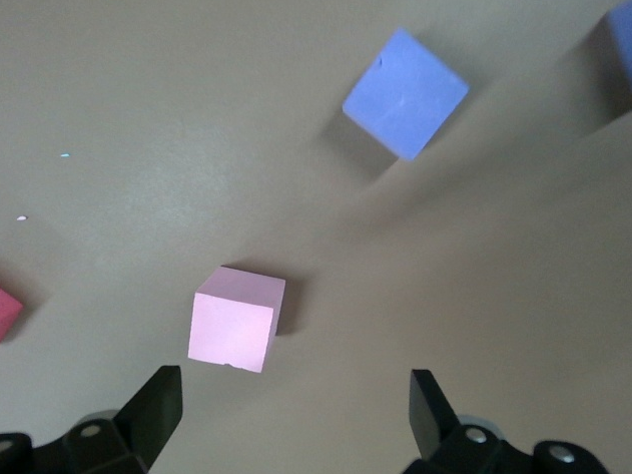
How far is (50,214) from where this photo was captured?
354 millimetres

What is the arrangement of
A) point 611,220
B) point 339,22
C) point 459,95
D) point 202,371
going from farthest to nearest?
point 202,371
point 611,220
point 339,22
point 459,95

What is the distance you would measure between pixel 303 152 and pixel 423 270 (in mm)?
147

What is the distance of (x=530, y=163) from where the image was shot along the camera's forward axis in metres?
0.315

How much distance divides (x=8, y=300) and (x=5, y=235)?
63 mm

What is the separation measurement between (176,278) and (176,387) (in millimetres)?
230

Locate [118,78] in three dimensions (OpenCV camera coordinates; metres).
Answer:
(-0.161, -0.129, 0.318)

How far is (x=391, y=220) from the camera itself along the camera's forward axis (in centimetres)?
33.5

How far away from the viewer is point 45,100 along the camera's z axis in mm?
327

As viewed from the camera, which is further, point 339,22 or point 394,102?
point 339,22

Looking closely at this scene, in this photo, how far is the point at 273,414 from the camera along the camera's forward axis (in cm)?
39.7

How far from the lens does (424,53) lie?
0.246 m

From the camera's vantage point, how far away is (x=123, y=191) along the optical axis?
34.4 centimetres

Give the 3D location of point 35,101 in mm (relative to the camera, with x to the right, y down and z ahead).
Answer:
(-236, -114, 328)

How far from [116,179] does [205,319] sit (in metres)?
0.149

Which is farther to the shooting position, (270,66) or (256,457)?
(256,457)

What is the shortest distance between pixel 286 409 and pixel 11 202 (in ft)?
1.066

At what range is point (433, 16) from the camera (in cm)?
29.1

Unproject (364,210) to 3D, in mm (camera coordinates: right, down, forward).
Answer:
(41, -22, 334)

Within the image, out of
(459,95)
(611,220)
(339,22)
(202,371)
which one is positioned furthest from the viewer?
(202,371)

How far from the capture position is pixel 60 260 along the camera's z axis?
36.5 cm

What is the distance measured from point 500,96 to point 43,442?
572 mm
